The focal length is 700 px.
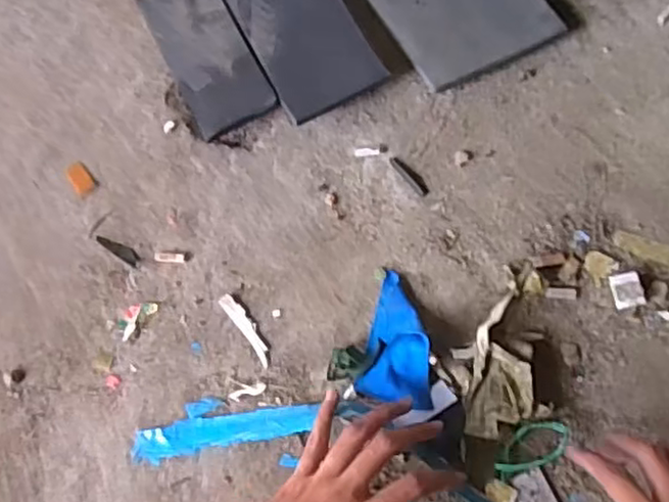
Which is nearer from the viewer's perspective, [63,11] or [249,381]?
[249,381]

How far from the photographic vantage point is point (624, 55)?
0.560m

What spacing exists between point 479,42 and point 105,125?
301mm

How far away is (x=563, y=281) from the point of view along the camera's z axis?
0.515m

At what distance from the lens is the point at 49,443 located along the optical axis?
1.655ft

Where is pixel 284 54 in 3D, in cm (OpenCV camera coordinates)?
(-3.8, -15.0, 55.1)

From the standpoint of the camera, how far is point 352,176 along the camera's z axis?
54.8 centimetres

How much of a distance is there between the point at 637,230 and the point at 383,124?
20.9 centimetres

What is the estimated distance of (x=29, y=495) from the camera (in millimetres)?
494

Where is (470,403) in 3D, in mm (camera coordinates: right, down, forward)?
(96, 109, 490)

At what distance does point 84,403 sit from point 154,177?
17.9 centimetres

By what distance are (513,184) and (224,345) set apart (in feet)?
0.815

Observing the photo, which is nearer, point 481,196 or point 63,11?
point 481,196

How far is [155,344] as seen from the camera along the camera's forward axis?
519mm

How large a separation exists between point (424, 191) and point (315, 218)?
86 mm

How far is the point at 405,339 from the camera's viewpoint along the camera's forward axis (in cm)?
48.7

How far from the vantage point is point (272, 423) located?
19.53 inches

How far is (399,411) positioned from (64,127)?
1.134ft

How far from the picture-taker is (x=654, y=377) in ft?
1.626

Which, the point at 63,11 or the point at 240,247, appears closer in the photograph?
the point at 240,247

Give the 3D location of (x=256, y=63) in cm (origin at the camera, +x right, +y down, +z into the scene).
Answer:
(-5.9, -14.3, 55.1)
